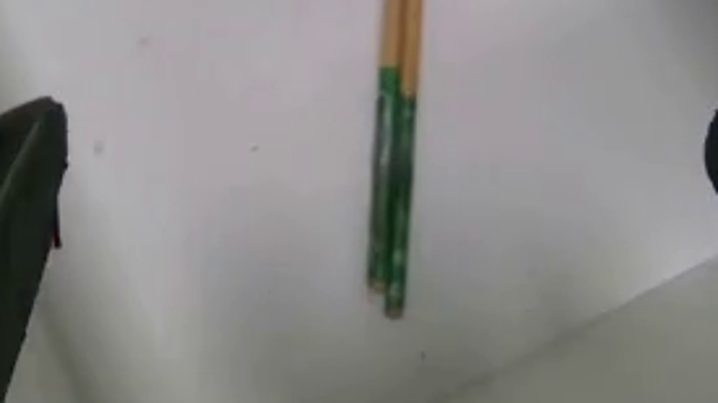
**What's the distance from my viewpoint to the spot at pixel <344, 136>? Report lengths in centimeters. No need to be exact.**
28 cm

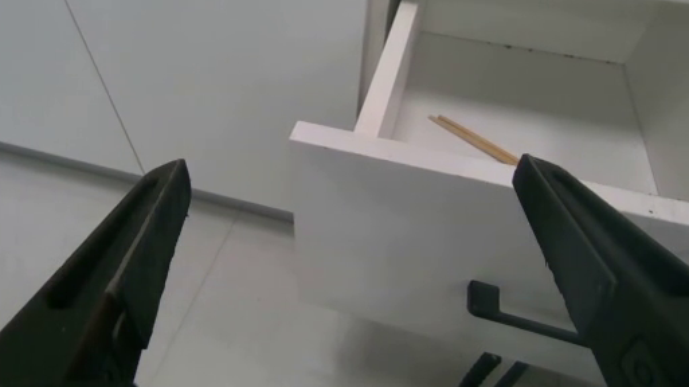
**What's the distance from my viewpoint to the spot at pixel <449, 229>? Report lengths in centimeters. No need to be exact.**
27 cm

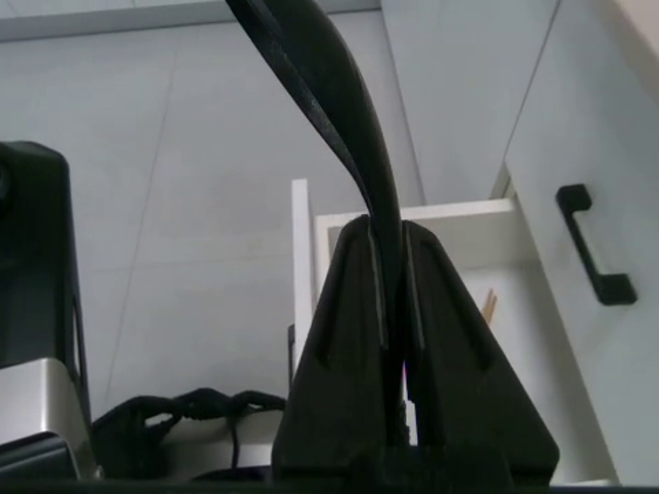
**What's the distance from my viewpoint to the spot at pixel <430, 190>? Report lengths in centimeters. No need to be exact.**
93 cm

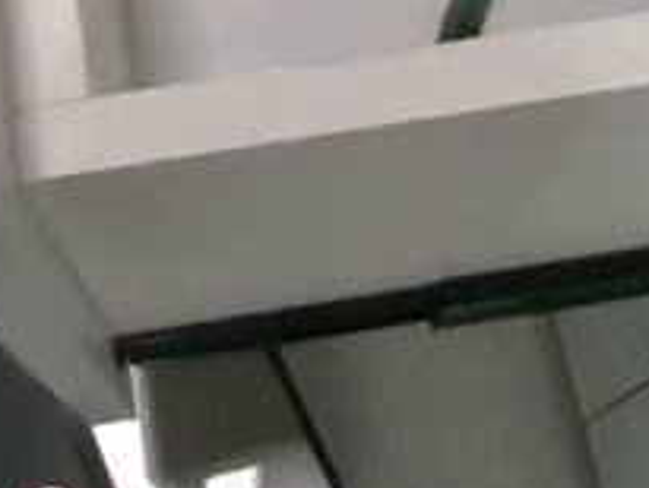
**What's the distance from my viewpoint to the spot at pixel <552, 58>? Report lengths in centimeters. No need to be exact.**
21 cm

